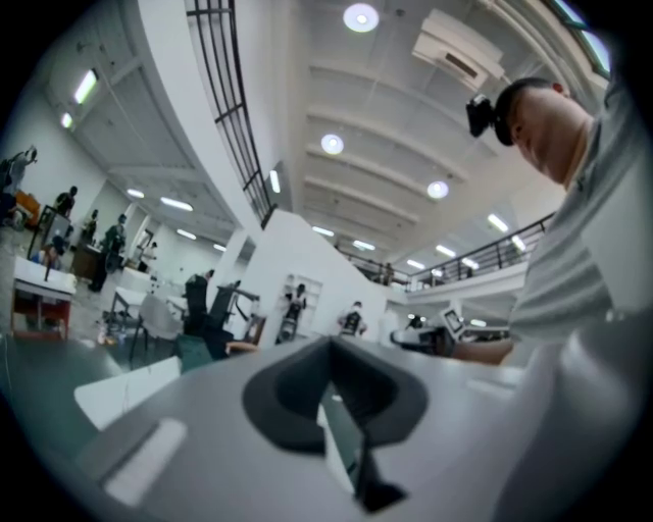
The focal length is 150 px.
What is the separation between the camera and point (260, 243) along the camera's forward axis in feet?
13.21

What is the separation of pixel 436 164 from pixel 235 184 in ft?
19.14

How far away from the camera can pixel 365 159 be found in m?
4.83

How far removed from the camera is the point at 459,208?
13.555 ft

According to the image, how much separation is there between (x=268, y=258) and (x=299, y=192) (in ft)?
12.21

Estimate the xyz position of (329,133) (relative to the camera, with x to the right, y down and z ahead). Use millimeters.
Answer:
(22, -4242, 4195)

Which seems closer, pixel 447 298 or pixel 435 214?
pixel 447 298

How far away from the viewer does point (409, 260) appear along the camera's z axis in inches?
347.93

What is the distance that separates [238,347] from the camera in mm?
1107

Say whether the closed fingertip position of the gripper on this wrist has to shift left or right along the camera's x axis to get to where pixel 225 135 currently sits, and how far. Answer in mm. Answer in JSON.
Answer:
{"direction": "left", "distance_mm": 1596}

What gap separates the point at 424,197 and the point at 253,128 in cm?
619.0

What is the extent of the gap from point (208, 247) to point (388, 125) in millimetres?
7713

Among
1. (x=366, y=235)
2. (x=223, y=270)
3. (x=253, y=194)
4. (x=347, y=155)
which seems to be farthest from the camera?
(x=366, y=235)

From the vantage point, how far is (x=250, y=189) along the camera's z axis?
308.3 centimetres

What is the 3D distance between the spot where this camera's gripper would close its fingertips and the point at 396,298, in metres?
6.47

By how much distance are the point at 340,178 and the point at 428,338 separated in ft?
21.78

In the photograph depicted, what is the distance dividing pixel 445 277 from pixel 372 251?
4755 mm

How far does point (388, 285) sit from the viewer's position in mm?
6298

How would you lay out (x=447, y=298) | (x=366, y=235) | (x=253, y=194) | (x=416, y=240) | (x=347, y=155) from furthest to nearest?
(x=366, y=235) > (x=416, y=240) > (x=347, y=155) > (x=447, y=298) > (x=253, y=194)

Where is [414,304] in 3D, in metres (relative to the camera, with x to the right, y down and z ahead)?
(3.301, 1.629, 5.342)

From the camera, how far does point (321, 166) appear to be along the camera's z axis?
5.49 metres

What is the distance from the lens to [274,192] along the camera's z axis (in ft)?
20.81

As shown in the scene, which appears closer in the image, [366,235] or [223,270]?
[223,270]

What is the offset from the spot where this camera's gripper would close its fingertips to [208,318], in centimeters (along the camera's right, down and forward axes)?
(-134.4, 58.2, 130.2)

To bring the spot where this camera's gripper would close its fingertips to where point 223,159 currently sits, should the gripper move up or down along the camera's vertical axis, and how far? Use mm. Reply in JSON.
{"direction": "up", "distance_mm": 1542}

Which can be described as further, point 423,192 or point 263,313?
point 423,192

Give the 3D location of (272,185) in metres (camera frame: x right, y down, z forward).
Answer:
(-2.421, -3.370, 6.121)
